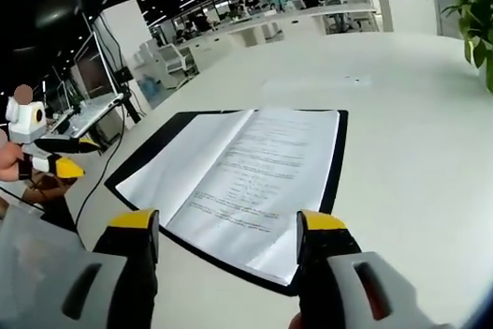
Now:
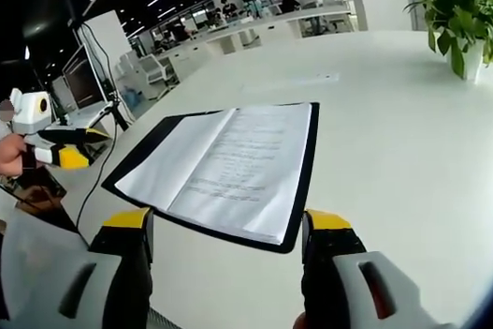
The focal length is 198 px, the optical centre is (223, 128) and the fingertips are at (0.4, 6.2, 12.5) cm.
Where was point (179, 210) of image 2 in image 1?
[178, 229]
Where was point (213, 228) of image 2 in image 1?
[216, 256]
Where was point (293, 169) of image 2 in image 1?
[314, 193]
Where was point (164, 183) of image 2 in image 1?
[166, 193]
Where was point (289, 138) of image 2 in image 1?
[312, 152]
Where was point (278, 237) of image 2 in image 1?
[286, 279]
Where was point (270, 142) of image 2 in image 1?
[290, 156]
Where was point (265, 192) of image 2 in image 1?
[278, 221]
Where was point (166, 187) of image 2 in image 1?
[168, 199]
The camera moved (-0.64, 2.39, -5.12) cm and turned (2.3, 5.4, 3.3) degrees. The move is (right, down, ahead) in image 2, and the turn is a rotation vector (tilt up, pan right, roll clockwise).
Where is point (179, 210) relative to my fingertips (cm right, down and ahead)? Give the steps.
Same point in image 1: (178, 229)
Lens distortion: too large to triangulate
Depth ≈ 27.9 cm
Right of the camera ≈ -6.8 cm
Down from the camera ≈ 12.6 cm
From the fingertips = (right, down, depth) - fingertips = (-6.8, 12.6, 27.9) - (0.4, 6.2, 12.5) = (-7.2, 6.4, 15.4) cm
Between the fingers? no
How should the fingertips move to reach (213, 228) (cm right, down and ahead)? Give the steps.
Same point in image 1: (216, 256)
Lens distortion: too large to triangulate
Depth ≈ 23.6 cm
Right of the camera ≈ -1.3 cm
Down from the camera ≈ 13.1 cm
From the fingertips = (right, down, depth) - fingertips = (-1.3, 13.1, 23.6) - (0.4, 6.2, 12.5) = (-1.7, 6.9, 11.1) cm
Between the fingers? no
